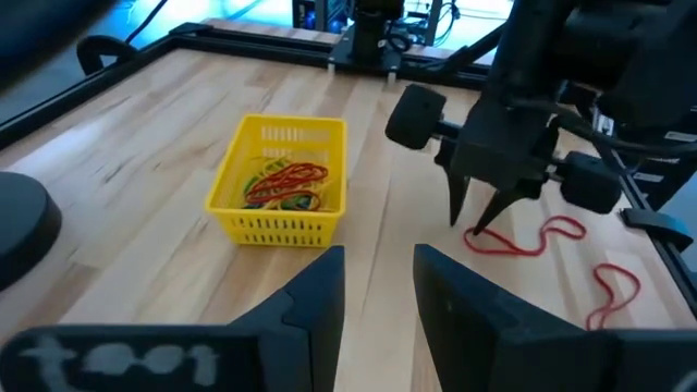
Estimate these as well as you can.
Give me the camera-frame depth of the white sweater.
I can't tell, because I don't see any white sweater.
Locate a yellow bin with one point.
277,230
